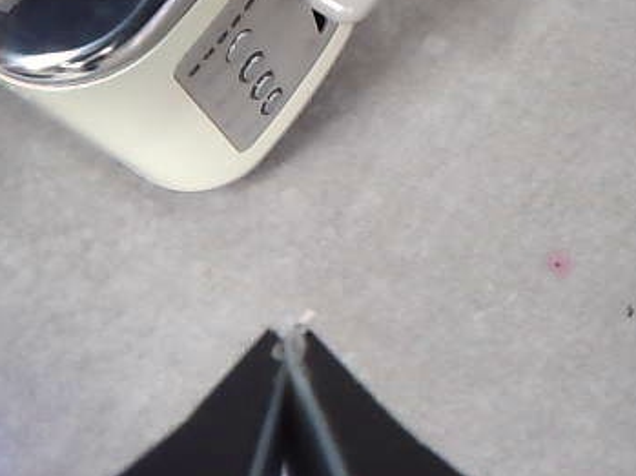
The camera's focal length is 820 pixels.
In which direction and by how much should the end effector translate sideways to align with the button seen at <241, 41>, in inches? 0.8 left
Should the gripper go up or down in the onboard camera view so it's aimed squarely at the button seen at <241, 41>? up
